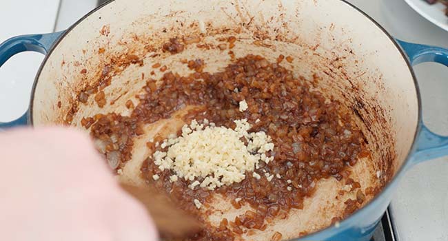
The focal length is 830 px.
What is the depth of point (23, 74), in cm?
59.5
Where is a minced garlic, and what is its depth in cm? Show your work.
Position in the image: (214, 153)
Edge pixels: (154, 160), (272, 148)
Apparent size = √((272 - 154)² + (160 - 148)²) = 119 px
Real size ≈ 8.3 cm
Depth = focal length · real size / apparent size = 830 · 8.3 / 119 = 57.9 cm
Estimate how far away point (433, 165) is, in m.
0.544
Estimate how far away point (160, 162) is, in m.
0.581
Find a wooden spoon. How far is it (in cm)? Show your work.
Position in the image: (165, 213)
Edge pixels: (120, 183), (194, 233)
Apparent size = √((194 - 120)² + (233 - 183)²) = 89 px
Real size ≈ 5.8 cm
Depth = focal length · real size / apparent size = 830 · 5.8 / 89 = 54.1 cm
